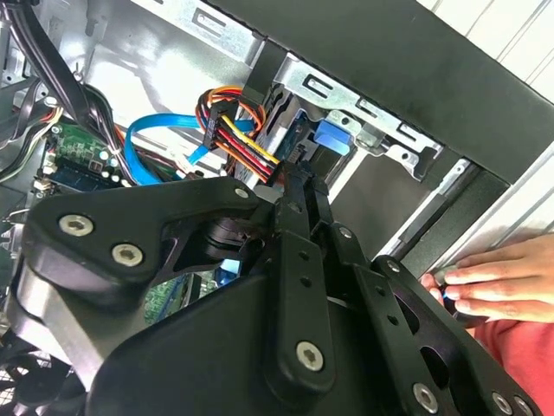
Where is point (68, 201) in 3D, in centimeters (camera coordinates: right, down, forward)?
(-4.4, -0.1, 7.3)

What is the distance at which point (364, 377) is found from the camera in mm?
73

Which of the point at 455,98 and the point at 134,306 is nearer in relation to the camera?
the point at 134,306

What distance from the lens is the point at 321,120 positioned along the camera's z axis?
0.519 feet

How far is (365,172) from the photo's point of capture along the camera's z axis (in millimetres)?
279

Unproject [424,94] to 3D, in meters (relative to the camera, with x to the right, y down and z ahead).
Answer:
(0.060, -0.044, 0.136)

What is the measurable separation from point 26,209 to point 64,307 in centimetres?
31.7

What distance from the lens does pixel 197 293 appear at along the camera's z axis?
33.5 cm

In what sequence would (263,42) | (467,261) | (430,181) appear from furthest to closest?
(467,261), (430,181), (263,42)

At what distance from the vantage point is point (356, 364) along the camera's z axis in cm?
7.5

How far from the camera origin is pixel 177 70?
28.9 cm

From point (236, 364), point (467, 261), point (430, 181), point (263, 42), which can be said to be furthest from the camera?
point (467, 261)

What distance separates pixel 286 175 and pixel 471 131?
0.081 metres

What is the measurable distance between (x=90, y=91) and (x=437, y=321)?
24.4 cm

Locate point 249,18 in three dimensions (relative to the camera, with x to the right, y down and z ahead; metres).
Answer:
(-0.009, -0.066, 0.120)

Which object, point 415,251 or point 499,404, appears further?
point 415,251

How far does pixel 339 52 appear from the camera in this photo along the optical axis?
12.7cm

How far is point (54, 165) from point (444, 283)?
0.431 meters

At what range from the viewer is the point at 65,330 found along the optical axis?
0.221ft

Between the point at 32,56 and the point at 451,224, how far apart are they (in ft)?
0.721

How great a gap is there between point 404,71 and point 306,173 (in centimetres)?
5.6

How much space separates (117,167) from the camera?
1.016 feet
